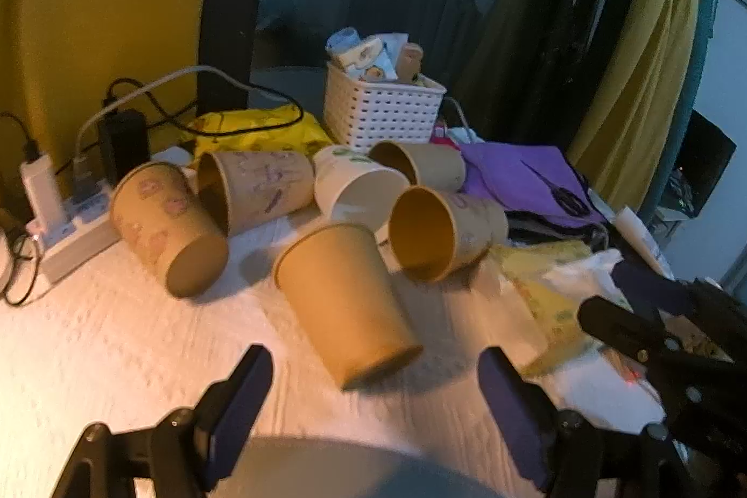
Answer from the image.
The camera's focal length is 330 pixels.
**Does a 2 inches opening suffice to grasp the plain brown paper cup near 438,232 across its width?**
No.

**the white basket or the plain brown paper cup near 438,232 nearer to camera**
The plain brown paper cup.

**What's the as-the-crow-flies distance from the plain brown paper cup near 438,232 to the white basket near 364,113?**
5.2 inches.

